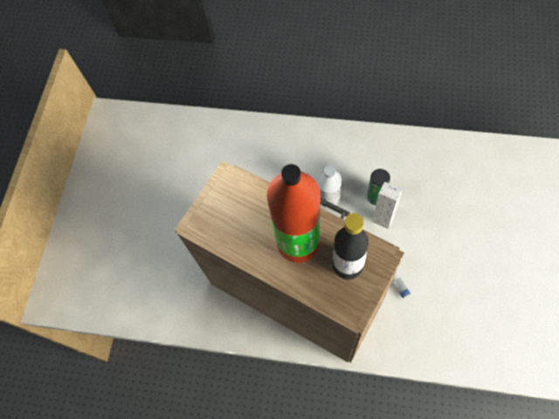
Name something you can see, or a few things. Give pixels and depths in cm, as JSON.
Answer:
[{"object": "box", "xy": [386, 205], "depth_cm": 141.6}]

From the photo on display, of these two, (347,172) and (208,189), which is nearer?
(208,189)

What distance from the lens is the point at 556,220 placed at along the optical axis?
59.88 inches

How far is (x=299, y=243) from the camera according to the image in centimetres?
99.7

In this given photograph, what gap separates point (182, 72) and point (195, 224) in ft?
5.468

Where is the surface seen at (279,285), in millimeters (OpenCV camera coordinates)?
(-1, 148, 1089)

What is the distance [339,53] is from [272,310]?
64.68 inches

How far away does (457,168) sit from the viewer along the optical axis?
160.2 centimetres

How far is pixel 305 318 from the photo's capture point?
1194mm

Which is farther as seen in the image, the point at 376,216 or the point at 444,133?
the point at 444,133

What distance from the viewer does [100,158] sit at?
1698 mm

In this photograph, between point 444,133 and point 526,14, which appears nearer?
point 444,133

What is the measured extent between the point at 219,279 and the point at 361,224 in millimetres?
581

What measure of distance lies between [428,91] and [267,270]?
5.577 feet

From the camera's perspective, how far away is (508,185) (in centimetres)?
157.1

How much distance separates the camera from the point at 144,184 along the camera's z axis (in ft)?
5.420

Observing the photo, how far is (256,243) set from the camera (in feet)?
3.694

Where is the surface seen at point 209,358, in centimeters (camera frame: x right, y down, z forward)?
(-26.7, 56.6, 210.7)
